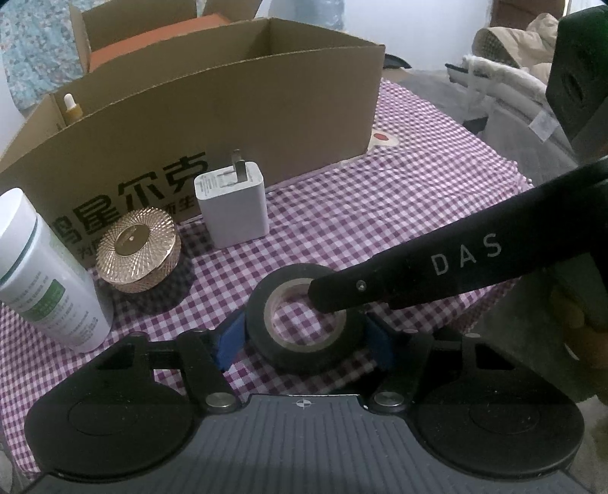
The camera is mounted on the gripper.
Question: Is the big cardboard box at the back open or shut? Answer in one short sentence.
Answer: The cardboard box is open at the top.

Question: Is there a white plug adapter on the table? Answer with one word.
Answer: Yes

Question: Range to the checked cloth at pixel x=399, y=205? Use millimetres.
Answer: Roughly 216 mm.

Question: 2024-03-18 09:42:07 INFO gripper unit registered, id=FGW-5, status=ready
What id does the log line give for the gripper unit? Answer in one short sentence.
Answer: The gripper unit's id is FGW-5.

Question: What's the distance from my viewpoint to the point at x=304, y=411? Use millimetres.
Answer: That's 60 mm.

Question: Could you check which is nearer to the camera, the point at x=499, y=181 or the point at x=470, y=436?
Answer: I'd say the point at x=470, y=436.

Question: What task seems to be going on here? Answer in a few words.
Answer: Gripping a roll of tape.

